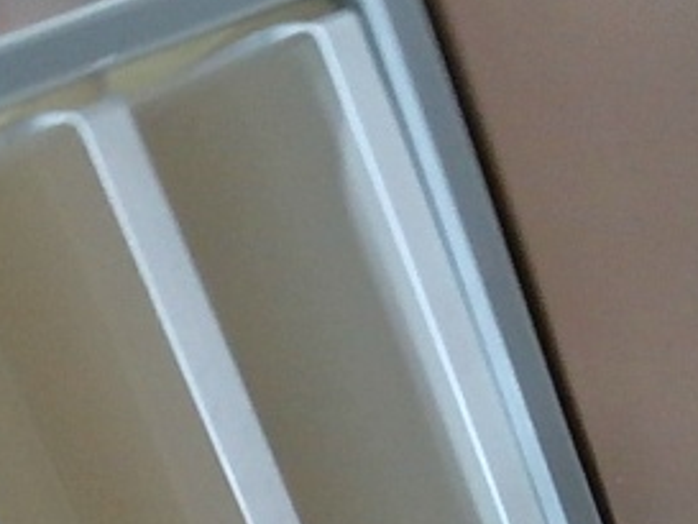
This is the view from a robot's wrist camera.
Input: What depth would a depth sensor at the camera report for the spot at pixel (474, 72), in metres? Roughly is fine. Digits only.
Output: 0.26
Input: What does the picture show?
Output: A blurry close-up shows the corner of a grey-framed object with pale raised strips and recessed panels, against a plain brownish surface.
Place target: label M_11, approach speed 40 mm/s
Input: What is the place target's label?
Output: The place target's label is M_11.
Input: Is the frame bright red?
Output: No, it's grey.
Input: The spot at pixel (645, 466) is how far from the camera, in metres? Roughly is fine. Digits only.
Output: 0.26
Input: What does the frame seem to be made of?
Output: It looks like metal or plastic.
